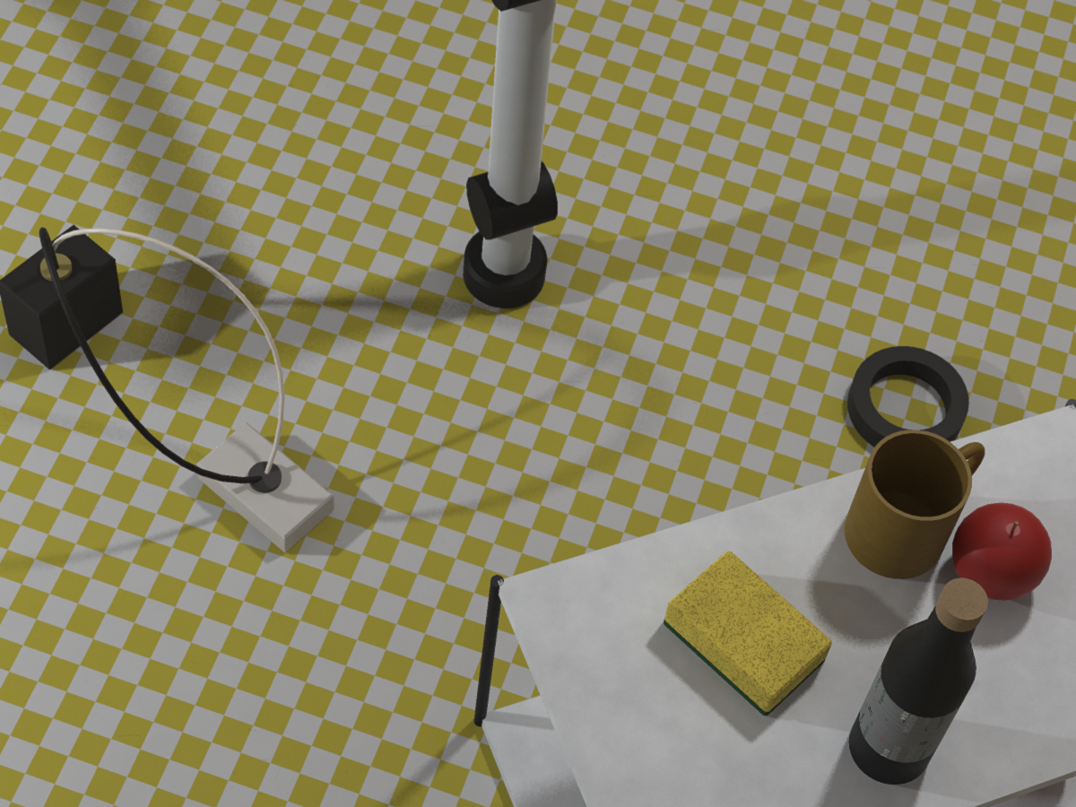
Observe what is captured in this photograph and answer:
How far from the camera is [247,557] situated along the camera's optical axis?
6.373 ft

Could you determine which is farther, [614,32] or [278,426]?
[614,32]

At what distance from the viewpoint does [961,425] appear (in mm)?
2043

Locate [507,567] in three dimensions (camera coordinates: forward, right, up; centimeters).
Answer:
(195.6, -2.7, -14.4)

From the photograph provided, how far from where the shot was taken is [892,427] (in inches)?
80.16

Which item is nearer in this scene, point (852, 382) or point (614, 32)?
point (852, 382)

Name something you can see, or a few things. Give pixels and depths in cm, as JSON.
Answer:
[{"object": "bottle", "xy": [919, 688], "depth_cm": 147.8}]

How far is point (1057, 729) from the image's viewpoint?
1.632 metres

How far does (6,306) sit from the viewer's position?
1.998 metres

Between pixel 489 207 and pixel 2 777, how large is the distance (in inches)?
25.29

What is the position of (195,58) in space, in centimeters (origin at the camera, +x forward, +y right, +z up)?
(224.0, -34.4, 34.7)

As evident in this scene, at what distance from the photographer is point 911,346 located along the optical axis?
2086mm

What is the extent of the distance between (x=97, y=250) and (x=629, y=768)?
0.733m

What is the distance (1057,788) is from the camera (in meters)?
1.867

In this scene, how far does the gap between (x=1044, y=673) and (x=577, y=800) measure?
40.5cm

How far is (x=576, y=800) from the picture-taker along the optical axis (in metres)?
1.830

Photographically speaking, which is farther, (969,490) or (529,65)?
(529,65)

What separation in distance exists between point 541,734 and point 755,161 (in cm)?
66.7
